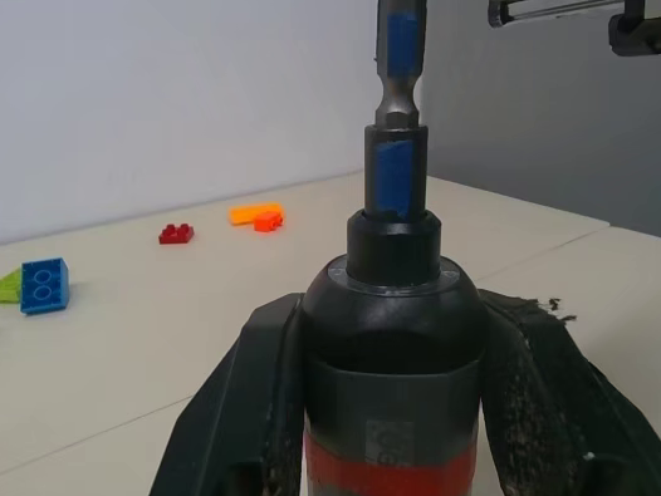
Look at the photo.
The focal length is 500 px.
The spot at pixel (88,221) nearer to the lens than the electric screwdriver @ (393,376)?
no
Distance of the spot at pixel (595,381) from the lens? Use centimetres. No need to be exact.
6 cm
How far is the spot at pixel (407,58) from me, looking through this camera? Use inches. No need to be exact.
3 in
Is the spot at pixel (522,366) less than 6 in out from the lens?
yes
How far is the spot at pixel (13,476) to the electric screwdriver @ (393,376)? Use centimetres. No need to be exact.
25 cm
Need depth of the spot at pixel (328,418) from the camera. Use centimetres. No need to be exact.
8 cm
